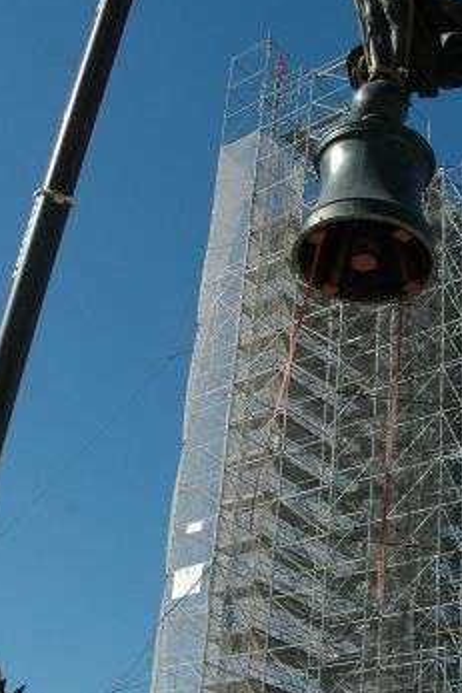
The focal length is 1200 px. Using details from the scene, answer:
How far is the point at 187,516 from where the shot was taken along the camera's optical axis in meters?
38.2

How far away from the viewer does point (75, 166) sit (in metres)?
16.8

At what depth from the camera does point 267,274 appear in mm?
39906

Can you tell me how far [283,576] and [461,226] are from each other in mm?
12469

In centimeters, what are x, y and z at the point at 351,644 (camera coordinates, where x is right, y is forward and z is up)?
(347, 3384, -858)

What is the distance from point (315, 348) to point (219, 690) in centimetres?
1117

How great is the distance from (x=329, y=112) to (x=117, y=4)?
2498 centimetres

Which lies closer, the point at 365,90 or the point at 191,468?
the point at 365,90

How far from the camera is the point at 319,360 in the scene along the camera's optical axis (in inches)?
1507

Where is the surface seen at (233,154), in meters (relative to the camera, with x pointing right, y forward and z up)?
(0.08, 43.93, 6.80)

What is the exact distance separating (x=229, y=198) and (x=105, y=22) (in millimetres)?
25787

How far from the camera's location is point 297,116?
42.9 meters

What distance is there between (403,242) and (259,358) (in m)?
33.9

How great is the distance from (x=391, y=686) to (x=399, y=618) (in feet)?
6.40

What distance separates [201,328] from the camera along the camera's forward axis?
137 ft

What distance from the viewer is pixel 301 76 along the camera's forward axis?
4336 cm

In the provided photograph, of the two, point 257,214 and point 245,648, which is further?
point 257,214

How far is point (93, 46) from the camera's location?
56.9ft

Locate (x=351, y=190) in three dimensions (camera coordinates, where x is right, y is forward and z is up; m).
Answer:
(0.48, 4.85, 0.61)

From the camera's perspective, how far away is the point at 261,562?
115 ft

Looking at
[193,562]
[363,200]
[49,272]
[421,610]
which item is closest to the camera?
[363,200]

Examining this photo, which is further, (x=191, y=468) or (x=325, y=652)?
(x=191, y=468)

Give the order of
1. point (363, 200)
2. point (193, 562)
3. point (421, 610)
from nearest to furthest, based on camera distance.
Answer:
point (363, 200) < point (421, 610) < point (193, 562)
